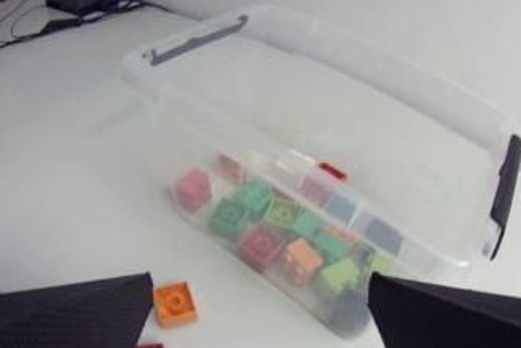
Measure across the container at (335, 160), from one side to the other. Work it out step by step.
True span ≈ 22.8 cm
Opposite edges: (236, 254), (386, 53)
Span in the image = √((386 − 236)² + (254 − 53)²) = 251 px
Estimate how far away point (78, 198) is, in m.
0.379
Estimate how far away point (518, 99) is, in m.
0.445
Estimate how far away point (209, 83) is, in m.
0.345
